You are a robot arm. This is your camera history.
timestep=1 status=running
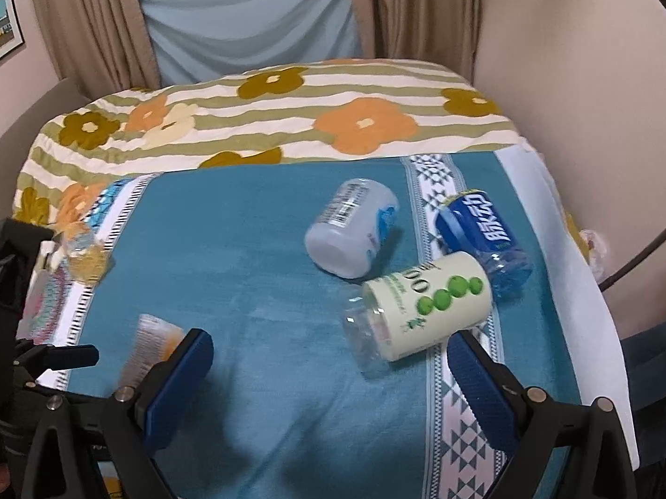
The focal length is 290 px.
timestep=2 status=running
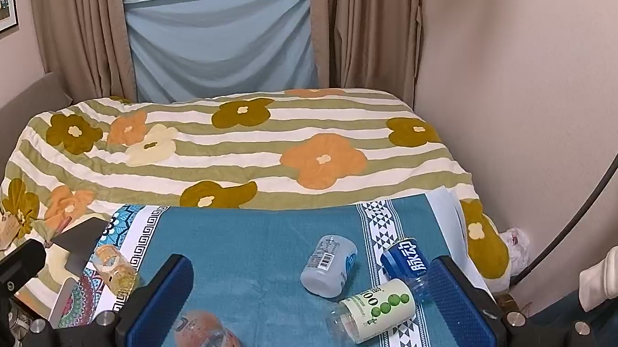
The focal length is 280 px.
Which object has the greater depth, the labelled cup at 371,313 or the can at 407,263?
the can

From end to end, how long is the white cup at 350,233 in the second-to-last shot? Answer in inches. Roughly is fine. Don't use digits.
four inches

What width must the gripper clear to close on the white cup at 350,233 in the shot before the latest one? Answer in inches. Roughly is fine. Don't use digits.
two inches

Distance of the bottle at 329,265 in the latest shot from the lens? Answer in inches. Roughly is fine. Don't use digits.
fourteen inches

